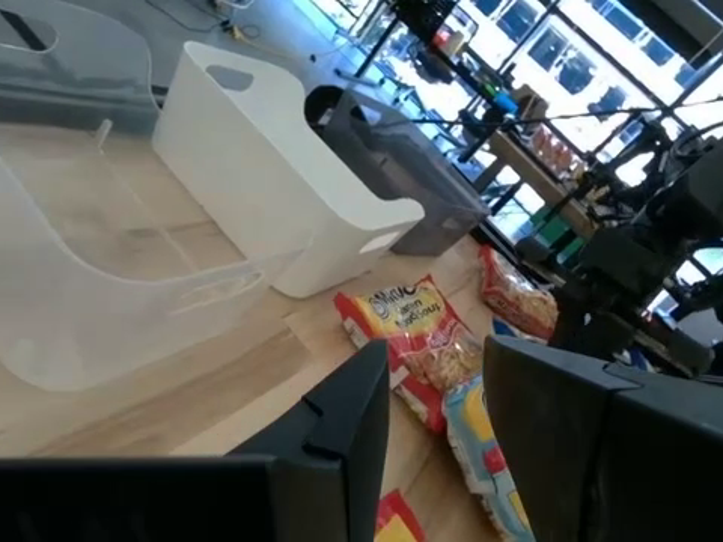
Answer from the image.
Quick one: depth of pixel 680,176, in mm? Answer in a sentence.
From where the picture was taken, pixel 680,176 is about 357 millimetres away.
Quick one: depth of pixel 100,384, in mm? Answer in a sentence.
From where the picture was taken, pixel 100,384 is about 228 millimetres away.
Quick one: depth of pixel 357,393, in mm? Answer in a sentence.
From where the picture was taken, pixel 357,393 is about 76 millimetres away.
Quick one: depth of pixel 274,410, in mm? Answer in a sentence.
From where the picture was taken, pixel 274,410 is about 277 millimetres away.
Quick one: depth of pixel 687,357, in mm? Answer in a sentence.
From where the picture was taken, pixel 687,357 is about 362 millimetres away.
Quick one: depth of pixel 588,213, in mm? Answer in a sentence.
From where the picture was taken, pixel 588,213 is about 2111 millimetres away.
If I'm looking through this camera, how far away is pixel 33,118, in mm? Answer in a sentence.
The photo places pixel 33,118 at a depth of 312 millimetres.
